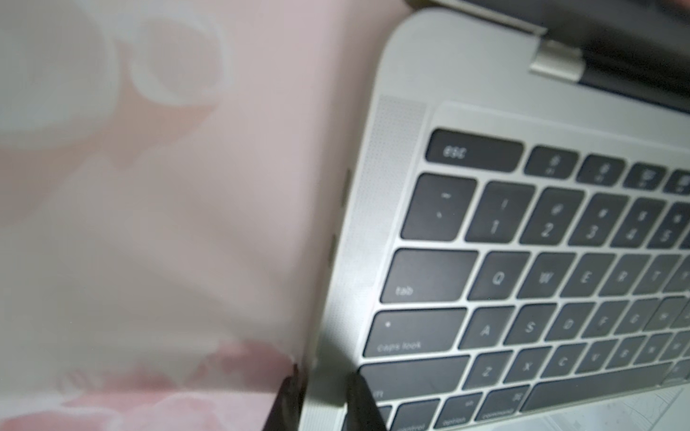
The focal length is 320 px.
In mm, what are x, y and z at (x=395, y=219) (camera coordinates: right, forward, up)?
(11, 71, -1)

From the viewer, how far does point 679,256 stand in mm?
121

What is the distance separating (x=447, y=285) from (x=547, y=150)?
0.038 metres

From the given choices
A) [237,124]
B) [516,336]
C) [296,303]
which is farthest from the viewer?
[516,336]

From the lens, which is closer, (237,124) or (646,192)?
(237,124)

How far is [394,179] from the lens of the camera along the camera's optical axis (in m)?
0.067

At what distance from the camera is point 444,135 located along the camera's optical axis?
67 millimetres

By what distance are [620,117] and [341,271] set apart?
0.250ft

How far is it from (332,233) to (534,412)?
125 mm

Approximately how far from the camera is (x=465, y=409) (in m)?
0.117

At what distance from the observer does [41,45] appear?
0.148 ft

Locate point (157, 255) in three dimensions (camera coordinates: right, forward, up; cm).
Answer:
(-3.9, 6.4, -0.8)

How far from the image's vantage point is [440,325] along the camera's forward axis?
9.1cm

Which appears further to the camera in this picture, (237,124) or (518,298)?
(518,298)

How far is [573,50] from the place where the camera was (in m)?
0.072

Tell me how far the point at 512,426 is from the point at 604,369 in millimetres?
45

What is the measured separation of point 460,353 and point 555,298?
0.115 feet

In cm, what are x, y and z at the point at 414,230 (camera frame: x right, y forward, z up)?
(1.6, 7.4, -0.3)

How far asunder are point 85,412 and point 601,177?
0.142 m

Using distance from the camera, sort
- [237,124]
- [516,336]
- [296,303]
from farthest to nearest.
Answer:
[516,336]
[296,303]
[237,124]

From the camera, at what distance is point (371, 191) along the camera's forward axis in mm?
66

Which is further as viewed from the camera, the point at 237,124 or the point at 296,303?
the point at 296,303

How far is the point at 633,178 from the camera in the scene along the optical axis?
0.306 ft
